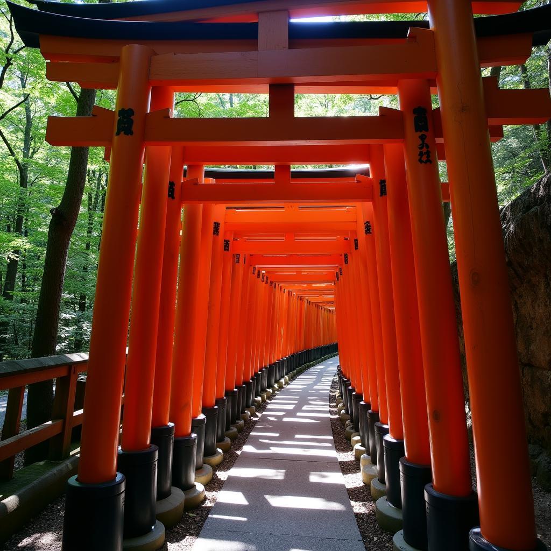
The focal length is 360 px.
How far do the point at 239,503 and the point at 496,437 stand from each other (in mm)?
3061

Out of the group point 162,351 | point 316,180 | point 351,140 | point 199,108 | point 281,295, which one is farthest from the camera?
point 281,295

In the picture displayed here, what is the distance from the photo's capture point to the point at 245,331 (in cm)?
909

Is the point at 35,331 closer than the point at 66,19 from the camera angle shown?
No

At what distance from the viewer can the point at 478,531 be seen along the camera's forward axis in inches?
91.6

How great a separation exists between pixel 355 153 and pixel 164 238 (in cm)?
258

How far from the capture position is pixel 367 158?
4.64m

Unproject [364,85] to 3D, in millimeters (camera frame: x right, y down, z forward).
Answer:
(946, -2027, 3900)

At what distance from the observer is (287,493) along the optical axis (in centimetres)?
449

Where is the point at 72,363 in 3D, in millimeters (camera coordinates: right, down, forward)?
(-2340, 1016, 4215)

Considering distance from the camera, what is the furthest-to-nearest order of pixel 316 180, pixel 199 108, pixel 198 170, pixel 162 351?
pixel 199 108 > pixel 316 180 > pixel 198 170 > pixel 162 351

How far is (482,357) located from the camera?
239 cm

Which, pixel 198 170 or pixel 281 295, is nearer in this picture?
pixel 198 170

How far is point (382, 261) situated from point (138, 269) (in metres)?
2.73

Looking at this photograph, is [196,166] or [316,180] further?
[316,180]

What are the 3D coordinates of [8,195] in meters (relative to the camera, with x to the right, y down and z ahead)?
(-10.91, -3.27, 14.93)

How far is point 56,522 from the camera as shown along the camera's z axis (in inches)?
137

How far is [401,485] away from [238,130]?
3.50 metres

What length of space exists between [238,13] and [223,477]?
18.6 ft

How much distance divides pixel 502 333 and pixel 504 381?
11.9 inches

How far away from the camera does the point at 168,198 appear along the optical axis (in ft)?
14.0

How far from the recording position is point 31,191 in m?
15.2

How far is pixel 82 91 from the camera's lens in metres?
6.88
